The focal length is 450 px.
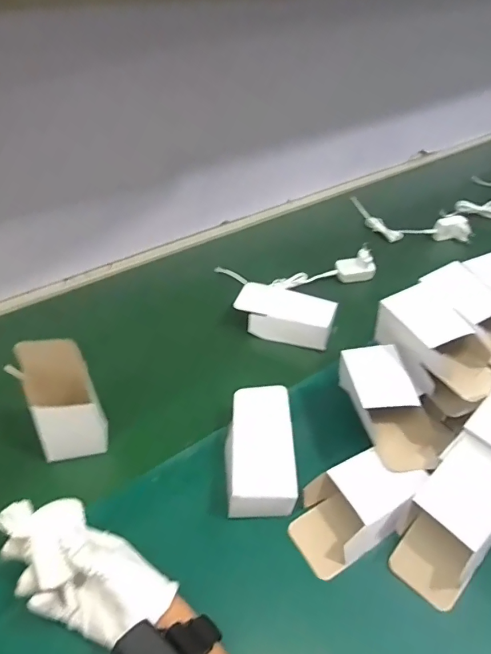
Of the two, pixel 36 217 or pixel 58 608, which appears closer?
pixel 58 608

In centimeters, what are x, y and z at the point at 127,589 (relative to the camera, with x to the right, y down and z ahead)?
(-9.4, 20.9, 35.8)

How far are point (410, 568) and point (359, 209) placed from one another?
726mm

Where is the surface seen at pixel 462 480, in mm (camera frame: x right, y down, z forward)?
(204, 144, 422)

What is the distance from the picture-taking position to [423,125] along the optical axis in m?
1.33

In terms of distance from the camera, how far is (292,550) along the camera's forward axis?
0.47m

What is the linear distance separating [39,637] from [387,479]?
347 mm

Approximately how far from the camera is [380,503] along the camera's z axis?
0.43 meters

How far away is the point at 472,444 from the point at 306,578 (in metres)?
0.21

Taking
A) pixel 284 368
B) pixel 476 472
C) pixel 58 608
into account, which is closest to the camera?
pixel 58 608

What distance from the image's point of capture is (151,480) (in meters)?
0.49

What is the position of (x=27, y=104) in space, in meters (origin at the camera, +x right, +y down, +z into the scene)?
(-0.290, -0.297, 0.599)

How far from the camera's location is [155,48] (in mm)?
653

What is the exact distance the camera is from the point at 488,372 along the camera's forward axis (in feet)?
1.68

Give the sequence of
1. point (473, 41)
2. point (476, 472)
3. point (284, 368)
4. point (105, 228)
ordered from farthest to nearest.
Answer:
1. point (473, 41)
2. point (105, 228)
3. point (284, 368)
4. point (476, 472)

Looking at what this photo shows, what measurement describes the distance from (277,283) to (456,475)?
414 millimetres

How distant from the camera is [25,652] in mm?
383

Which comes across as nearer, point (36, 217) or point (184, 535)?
point (184, 535)

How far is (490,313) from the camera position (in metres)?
0.52

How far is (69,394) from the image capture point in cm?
48.0

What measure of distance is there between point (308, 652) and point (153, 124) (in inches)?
29.31

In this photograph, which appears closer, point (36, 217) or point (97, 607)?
point (97, 607)

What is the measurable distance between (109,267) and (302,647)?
64.6 centimetres
